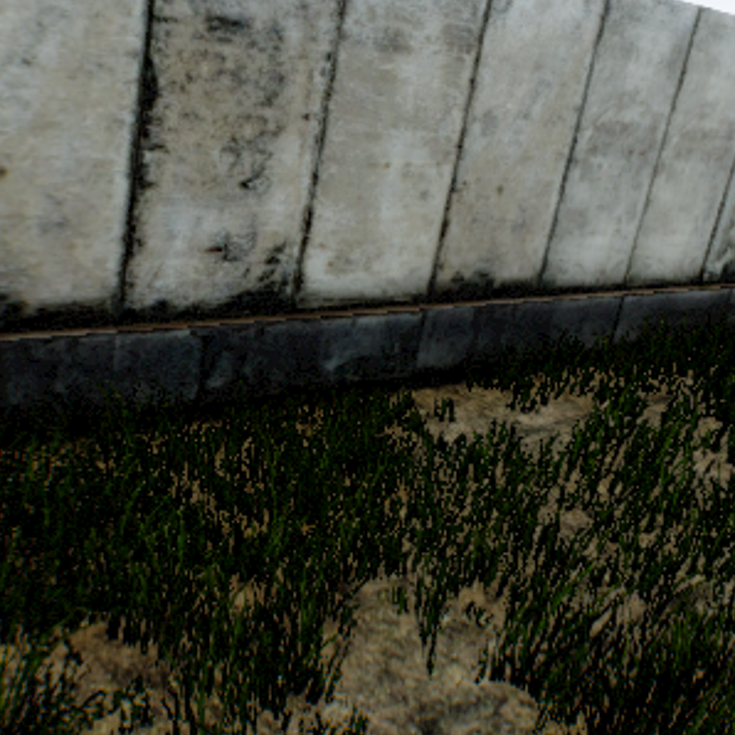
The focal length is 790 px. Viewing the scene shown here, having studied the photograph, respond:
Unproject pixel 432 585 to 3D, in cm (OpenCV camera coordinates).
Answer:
(43, 124, 506)

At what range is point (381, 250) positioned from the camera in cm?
637

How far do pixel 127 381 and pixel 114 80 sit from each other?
2.10m

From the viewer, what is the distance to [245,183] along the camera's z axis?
18.3ft

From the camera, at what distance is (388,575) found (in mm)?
5206

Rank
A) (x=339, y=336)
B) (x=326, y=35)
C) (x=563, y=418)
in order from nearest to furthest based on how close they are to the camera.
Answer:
(x=326, y=35) → (x=339, y=336) → (x=563, y=418)

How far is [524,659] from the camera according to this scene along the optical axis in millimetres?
4578

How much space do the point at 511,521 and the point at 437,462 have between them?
787 millimetres

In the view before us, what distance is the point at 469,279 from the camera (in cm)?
694

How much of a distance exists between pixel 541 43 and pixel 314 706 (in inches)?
190

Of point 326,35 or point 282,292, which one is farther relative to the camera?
point 282,292

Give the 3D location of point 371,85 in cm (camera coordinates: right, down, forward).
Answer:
(2, -207, 558)

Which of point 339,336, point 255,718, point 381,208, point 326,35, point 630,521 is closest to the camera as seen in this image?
point 255,718

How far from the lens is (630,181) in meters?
7.25

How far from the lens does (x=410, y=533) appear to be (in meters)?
5.46

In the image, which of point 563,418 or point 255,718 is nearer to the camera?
point 255,718

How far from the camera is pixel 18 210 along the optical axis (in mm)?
5069

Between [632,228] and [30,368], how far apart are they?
210 inches

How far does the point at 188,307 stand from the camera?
5.89m

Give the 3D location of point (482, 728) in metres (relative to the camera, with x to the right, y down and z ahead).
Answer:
(0.62, 1.77, 4.41)

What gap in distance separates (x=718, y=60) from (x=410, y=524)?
5.27 m

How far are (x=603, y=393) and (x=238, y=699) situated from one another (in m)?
4.37

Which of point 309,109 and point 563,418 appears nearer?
point 309,109
